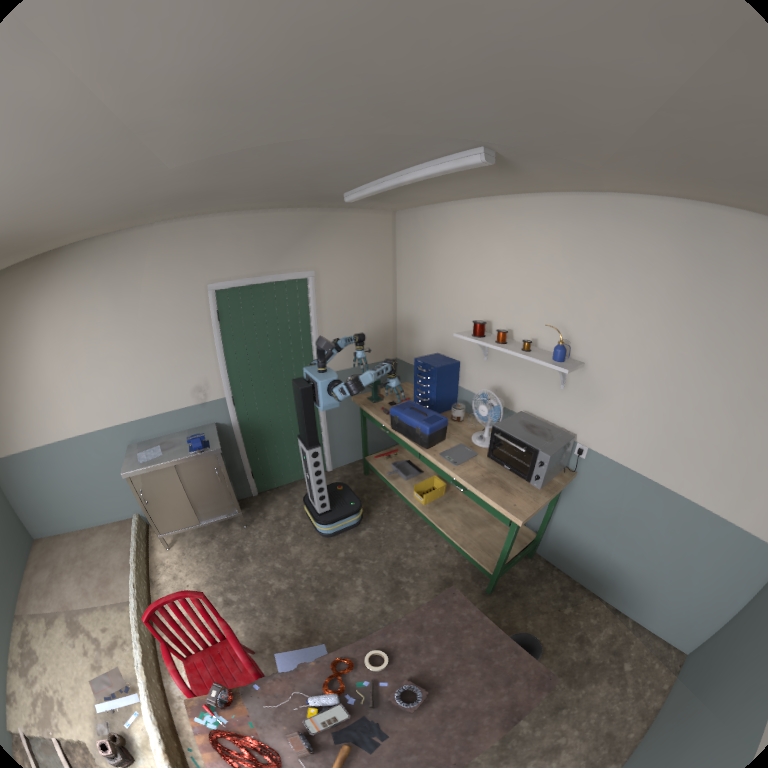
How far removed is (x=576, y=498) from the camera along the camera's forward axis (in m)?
1.788

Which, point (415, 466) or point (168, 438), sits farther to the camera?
point (415, 466)

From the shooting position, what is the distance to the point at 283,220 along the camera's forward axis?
7.359ft

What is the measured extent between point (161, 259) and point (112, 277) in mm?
418

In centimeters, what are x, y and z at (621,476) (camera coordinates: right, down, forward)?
(142.7, 55.6, 148.2)

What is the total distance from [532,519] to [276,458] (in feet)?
7.758

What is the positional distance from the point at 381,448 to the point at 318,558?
63.44 inches

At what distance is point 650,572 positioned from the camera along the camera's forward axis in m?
1.275

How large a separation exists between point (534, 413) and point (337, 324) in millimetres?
1827

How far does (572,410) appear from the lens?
1738mm

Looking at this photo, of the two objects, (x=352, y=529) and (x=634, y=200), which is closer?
(x=634, y=200)

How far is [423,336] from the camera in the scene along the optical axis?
9.398ft

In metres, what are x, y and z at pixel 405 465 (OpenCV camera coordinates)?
(0.207, 0.785, 2.988)

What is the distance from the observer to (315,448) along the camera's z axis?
2159 millimetres

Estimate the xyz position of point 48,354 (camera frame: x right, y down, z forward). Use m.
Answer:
(-2.591, -0.228, 1.458)

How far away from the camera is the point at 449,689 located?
808 millimetres

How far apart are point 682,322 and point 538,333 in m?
0.931

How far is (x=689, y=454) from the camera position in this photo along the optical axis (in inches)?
42.93

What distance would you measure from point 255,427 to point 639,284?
9.936ft

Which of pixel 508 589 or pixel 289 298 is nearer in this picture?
pixel 508 589

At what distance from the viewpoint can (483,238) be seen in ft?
6.595
